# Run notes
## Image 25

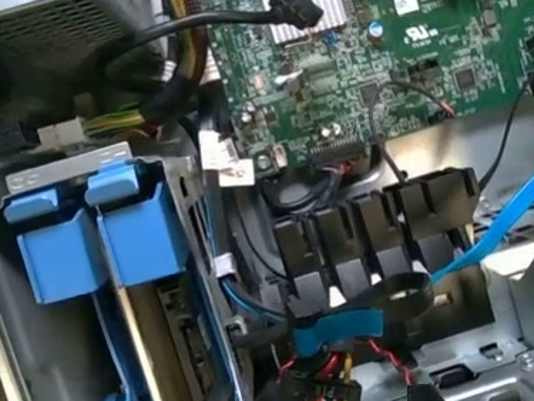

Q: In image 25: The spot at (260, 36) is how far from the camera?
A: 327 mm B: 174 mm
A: A
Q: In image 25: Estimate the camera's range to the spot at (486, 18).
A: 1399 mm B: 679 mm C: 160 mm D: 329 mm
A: D
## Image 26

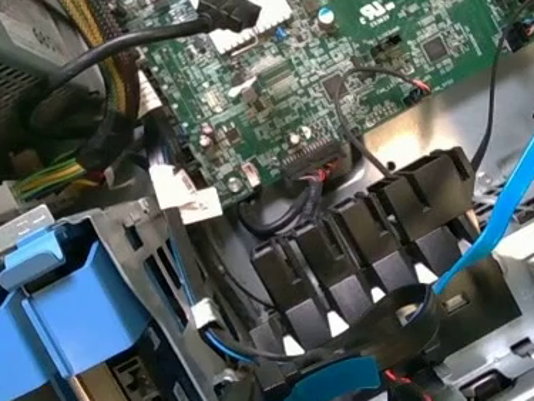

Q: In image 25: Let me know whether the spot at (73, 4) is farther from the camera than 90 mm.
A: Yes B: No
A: A
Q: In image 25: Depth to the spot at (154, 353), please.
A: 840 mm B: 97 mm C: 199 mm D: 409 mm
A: C
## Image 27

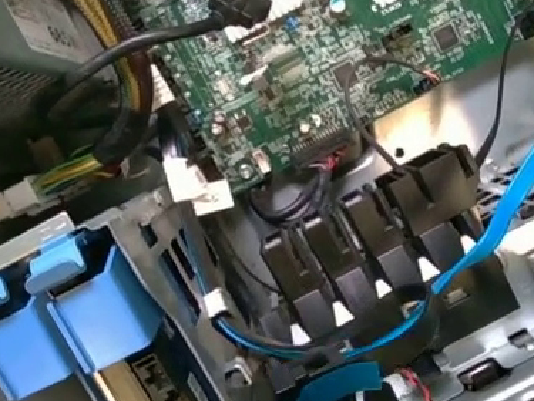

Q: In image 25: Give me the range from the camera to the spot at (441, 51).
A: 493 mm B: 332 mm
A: B
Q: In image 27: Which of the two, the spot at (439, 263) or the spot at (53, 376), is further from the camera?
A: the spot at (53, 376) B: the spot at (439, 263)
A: B
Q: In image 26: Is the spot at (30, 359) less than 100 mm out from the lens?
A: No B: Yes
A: A
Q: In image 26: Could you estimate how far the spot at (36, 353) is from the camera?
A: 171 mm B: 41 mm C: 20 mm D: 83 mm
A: A
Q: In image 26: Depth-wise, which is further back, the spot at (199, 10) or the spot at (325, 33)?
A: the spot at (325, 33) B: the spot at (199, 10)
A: A
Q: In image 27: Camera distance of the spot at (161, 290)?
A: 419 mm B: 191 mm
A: B
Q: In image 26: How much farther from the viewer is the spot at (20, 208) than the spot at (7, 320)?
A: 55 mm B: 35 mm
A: A
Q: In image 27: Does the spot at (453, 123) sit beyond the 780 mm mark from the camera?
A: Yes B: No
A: B
